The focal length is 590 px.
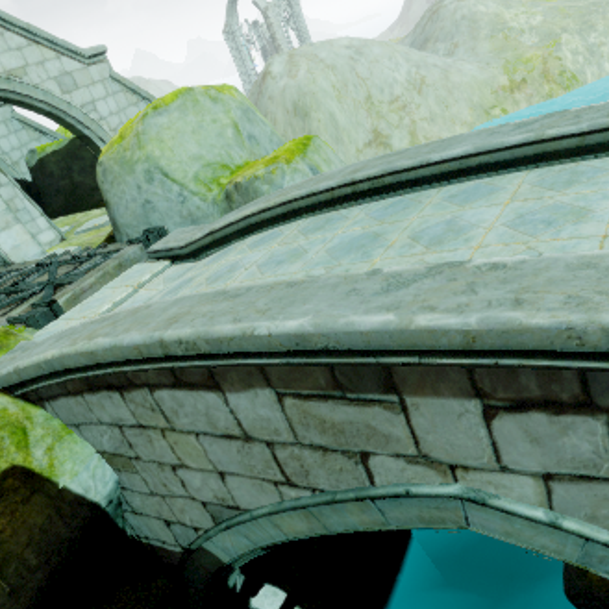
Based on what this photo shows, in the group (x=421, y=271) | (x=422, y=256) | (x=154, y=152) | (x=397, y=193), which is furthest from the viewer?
(x=154, y=152)

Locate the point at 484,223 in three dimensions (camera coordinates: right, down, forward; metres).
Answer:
(1.51, -0.67, 4.86)

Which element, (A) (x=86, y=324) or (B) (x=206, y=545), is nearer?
(A) (x=86, y=324)

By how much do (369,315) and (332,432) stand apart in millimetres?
1264

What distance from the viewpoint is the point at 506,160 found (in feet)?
18.4

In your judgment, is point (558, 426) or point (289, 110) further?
point (289, 110)

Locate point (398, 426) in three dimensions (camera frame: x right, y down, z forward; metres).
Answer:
(0.64, 0.82, 3.88)

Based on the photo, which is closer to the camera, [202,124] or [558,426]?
[558,426]

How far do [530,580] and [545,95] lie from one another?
3804cm

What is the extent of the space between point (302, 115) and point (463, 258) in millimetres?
40353

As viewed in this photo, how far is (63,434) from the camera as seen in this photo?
21.8 ft

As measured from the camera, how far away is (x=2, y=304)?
1014cm

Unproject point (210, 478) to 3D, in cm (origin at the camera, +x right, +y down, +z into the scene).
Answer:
(-88, 167, 567)

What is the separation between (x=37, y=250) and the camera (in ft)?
43.8

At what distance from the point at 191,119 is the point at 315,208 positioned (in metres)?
4.40

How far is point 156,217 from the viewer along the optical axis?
1070 centimetres

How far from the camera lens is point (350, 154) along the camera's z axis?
42.5 m

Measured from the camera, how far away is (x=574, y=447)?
10.5ft

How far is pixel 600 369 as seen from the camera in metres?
2.75

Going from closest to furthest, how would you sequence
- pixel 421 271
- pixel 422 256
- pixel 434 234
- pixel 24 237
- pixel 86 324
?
pixel 421 271 → pixel 422 256 → pixel 434 234 → pixel 86 324 → pixel 24 237

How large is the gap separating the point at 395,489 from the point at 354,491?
0.42 meters

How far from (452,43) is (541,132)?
4805 cm

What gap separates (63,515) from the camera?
6222 mm
